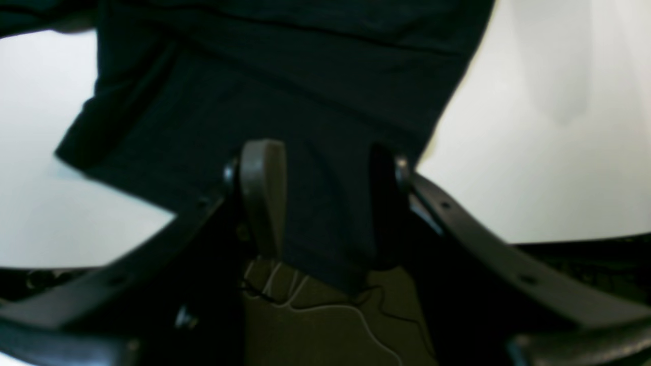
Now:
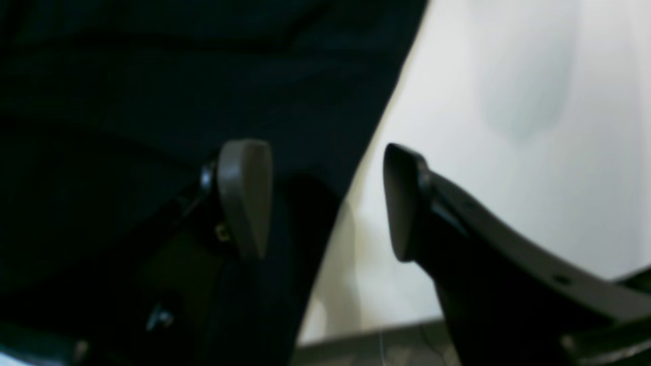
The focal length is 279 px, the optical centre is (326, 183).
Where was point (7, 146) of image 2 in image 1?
[218, 86]
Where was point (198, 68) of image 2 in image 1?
[341, 50]
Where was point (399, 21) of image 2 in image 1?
[469, 32]
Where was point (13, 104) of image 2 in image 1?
[225, 60]
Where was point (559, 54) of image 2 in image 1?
[580, 60]
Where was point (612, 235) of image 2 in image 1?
[639, 193]
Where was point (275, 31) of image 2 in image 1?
[389, 31]
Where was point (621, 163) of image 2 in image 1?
[637, 139]
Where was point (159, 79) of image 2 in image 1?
[317, 54]
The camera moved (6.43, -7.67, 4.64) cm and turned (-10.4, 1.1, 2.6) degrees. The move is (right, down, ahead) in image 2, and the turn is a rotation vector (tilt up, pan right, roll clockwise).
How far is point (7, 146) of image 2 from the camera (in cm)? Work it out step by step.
Same point in image 1: (218, 86)
Lens distortion: too large to triangulate
Depth by eye ≈ 12.2 cm
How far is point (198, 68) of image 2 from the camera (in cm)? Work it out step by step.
Same point in image 1: (341, 50)
Lens distortion: small
Corrected for the turn = (341, 50) rotated by (10.4, -1.1, -2.6) degrees = (329, -19)
Parallax in x = 329 - 198 = 131 px
Pixels from centre = 329 - 326 = 3 px
Depth = (focal length * move right - pixels from centre * move ahead) / parallax = (279 * 6.43 - 3 * 4.64) / 131 = (1793.97 - 13.92) / 131 = 1780.05 / 131 = 13.6 cm
